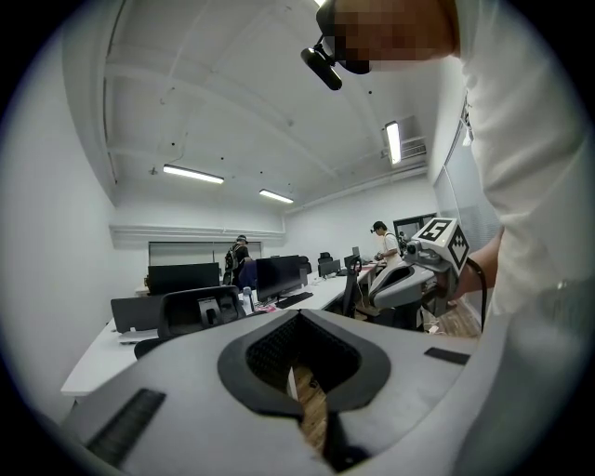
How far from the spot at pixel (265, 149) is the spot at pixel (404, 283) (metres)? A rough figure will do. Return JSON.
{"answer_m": 3.5}
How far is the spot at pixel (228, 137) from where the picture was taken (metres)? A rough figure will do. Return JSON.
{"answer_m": 2.3}
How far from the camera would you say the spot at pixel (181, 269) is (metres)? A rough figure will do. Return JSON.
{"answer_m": 1.0}
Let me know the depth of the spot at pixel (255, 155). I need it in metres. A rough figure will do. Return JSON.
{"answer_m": 2.9}
